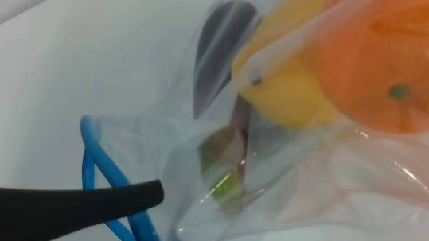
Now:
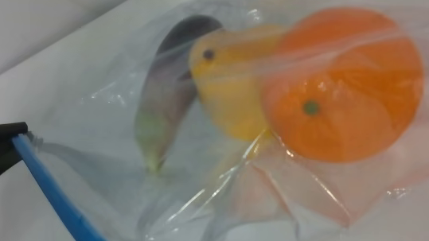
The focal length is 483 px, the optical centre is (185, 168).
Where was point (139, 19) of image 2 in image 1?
out of view
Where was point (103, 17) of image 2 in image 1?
out of view
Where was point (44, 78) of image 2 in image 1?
[61, 24]
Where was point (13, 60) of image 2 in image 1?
[27, 3]
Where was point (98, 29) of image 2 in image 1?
out of view
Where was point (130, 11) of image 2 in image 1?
out of view
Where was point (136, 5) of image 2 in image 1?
out of view
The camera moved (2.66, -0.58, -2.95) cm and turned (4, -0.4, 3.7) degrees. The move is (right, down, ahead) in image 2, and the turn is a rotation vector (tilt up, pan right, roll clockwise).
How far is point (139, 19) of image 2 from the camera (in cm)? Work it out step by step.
Match in image 1: out of view, so can't triangulate
Depth ≈ 48.4 cm
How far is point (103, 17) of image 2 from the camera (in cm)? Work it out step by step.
Match in image 1: out of view, so can't triangulate
Depth ≈ 53.8 cm
